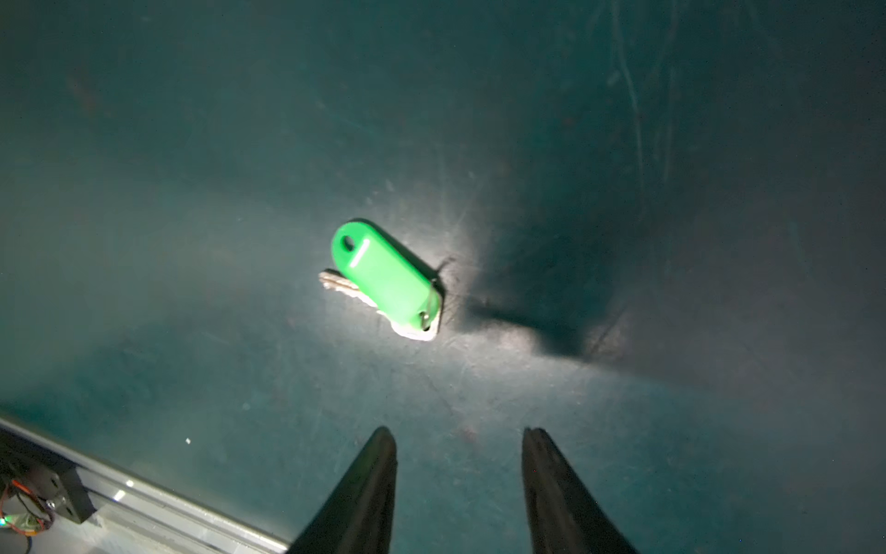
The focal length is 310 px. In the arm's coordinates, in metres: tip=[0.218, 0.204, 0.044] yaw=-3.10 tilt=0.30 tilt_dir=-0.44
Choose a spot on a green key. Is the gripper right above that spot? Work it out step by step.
Green key: pixel (370, 262)
Going straight down, the gripper lands at: (480, 372)
Gap right in the image ≈ -0.042 m
Gap up in the image ≈ 0.043 m
Image right, in the arm's axes = (cos(yaw), sin(yaw)) = (cos(-3.10), sin(-3.10)) = (-0.999, -0.042)
Image up, in the arm's axes = (-sin(yaw), cos(yaw)) = (0.042, -0.999)
Move = gap right * image right + gap up * image up = -0.042 * (-0.999, -0.042) + 0.043 * (0.042, -0.999) = (0.044, -0.041) m
Target = tip + move = (0.218, 0.204) + (0.044, -0.041) = (0.262, 0.163) m
Distance to move = sqrt(0.044^2 + (-0.041)^2) = 0.060 m
Lined up (within 0.02 m)? 0.060 >= 0.02, so no
